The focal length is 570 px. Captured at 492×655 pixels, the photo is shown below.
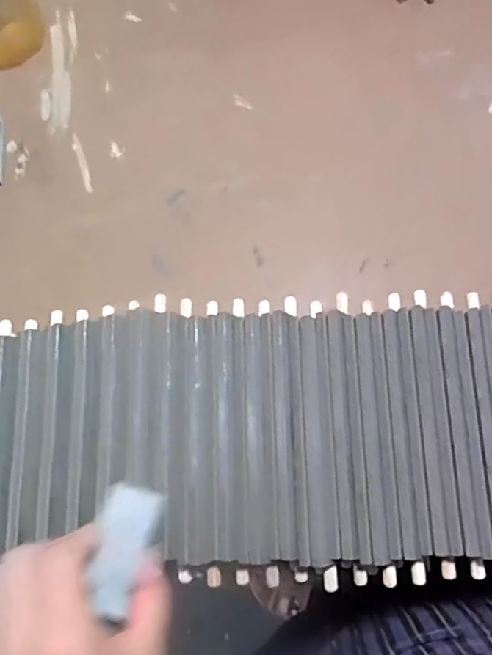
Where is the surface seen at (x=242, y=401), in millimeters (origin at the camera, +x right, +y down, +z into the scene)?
(-2, 48, 366)

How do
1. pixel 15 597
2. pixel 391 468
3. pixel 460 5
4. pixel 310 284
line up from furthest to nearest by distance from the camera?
pixel 460 5 → pixel 310 284 → pixel 391 468 → pixel 15 597

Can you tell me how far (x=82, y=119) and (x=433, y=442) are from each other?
42.0cm

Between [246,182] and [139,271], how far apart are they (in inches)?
4.79

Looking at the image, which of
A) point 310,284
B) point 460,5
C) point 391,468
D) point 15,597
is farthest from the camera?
point 460,5

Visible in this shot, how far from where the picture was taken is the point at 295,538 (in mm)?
343

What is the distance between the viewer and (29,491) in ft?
1.17

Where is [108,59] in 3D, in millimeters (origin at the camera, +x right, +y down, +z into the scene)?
(-131, -256, 554)

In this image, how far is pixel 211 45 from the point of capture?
55.2cm

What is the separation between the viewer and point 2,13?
505 millimetres

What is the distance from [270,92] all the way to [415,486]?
1.235ft

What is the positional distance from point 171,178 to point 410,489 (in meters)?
0.33

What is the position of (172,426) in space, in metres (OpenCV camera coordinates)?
(-0.046, 0.063, 0.365)

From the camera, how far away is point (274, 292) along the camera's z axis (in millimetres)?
496

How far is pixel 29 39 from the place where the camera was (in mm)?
553

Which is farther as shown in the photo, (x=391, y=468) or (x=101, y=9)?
(x=101, y=9)

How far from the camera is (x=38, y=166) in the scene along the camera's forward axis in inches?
20.93

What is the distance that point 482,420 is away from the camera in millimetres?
357

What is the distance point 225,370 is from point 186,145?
24.5cm

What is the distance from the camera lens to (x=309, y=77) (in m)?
0.54

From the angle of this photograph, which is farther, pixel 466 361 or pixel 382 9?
pixel 382 9

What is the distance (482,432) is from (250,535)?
0.16 m
